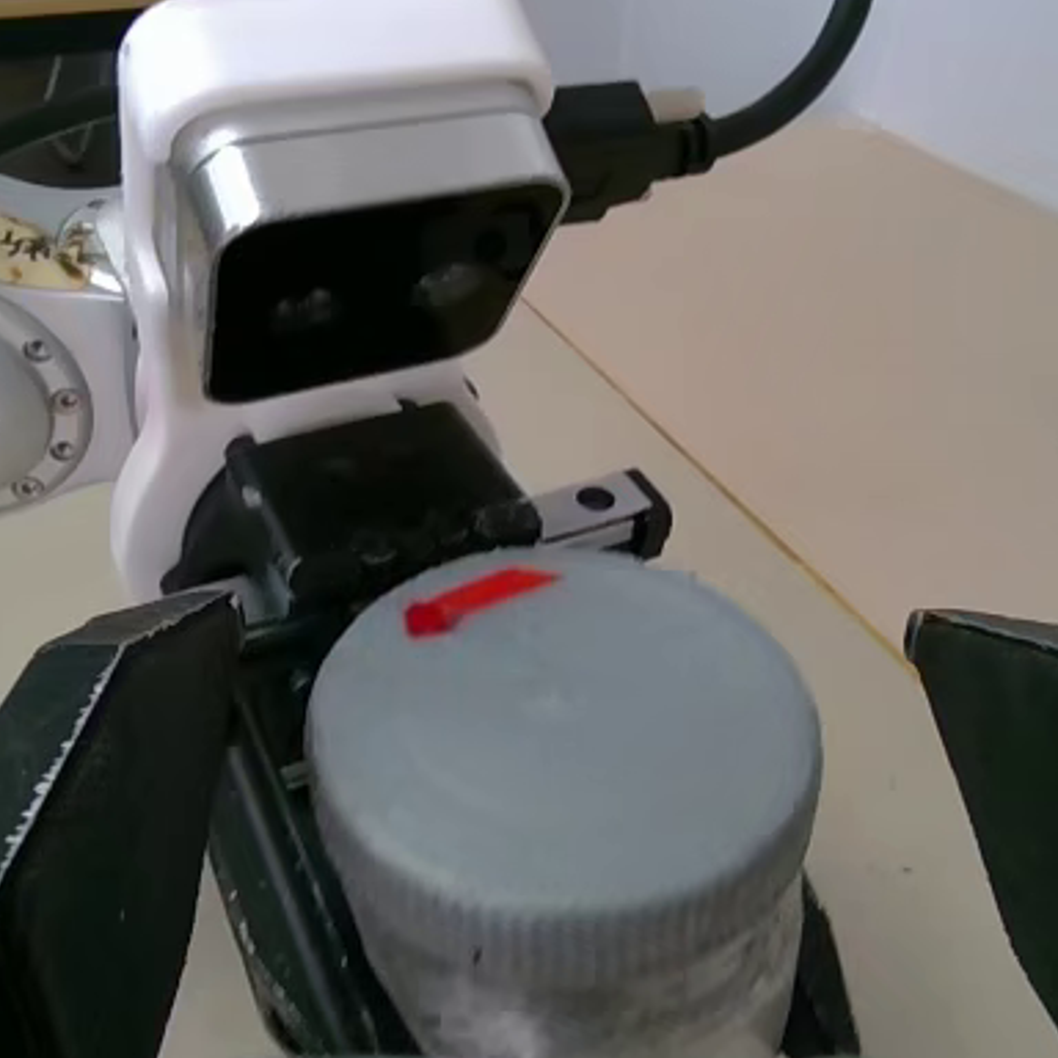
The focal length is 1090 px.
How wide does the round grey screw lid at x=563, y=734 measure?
1.8 in

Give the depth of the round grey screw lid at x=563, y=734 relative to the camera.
3.9 in

